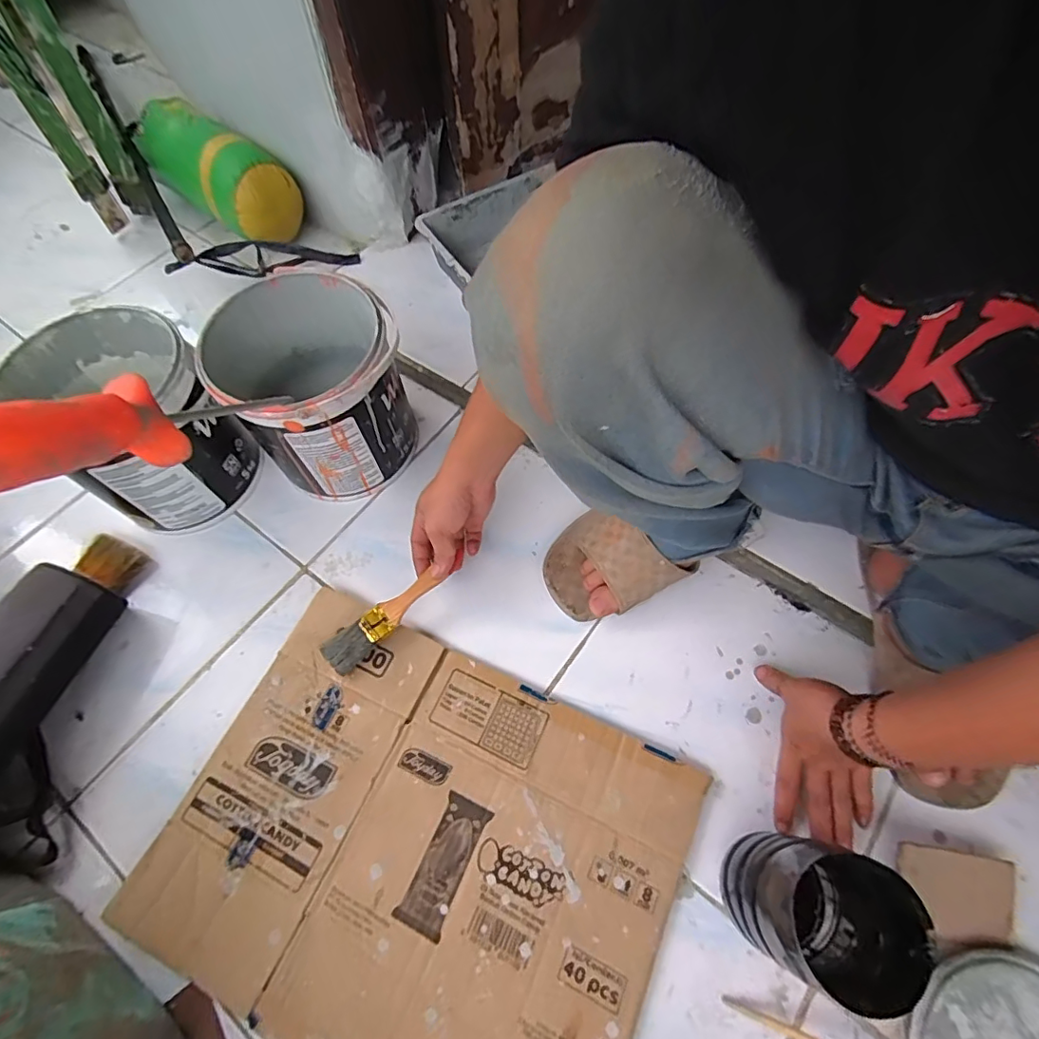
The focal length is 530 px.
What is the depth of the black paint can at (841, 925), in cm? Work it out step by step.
Edge pixels: (729, 848), (930, 980)
Physical span ≈ 17.3 cm
Span in the image = √((930 - 729)² + (980 - 848)²) = 240 px
Distance = focal length × physical span / span in the image = 530 × 17.3 / 240 = 38.2 cm
